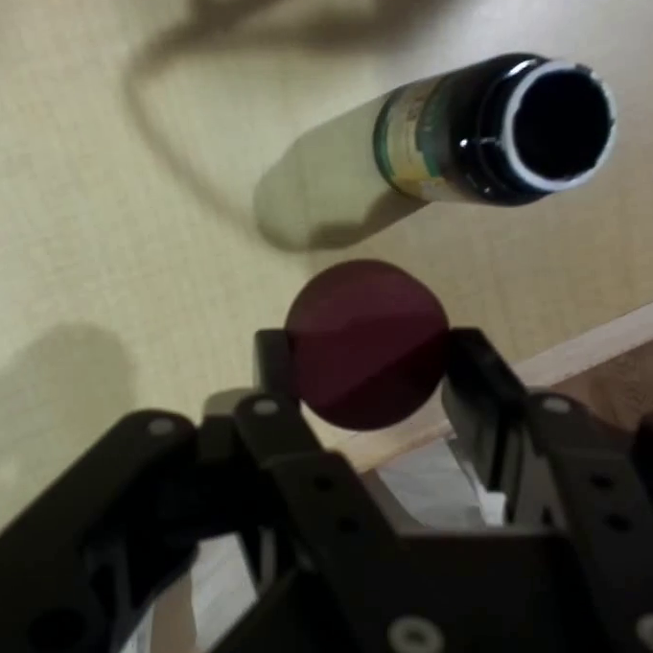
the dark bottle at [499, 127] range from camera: 19.8 cm.
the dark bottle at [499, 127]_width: 4.6 cm.
